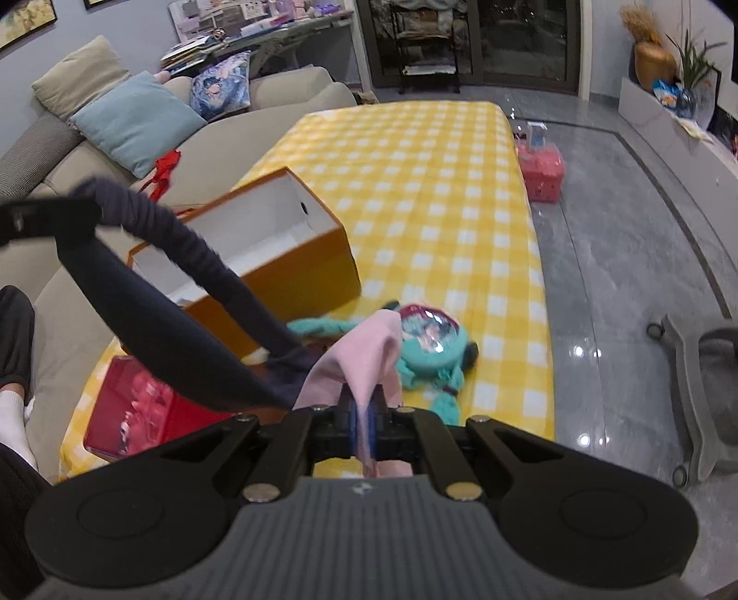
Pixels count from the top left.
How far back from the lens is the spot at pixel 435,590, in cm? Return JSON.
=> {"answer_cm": 3.3}
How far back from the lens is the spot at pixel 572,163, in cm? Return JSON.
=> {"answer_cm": 130.0}
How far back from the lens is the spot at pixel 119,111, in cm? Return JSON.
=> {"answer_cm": 86.4}
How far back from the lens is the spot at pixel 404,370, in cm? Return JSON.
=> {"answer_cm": 34.1}
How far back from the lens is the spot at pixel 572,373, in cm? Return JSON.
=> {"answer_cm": 73.0}
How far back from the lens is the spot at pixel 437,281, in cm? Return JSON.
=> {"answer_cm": 44.9}
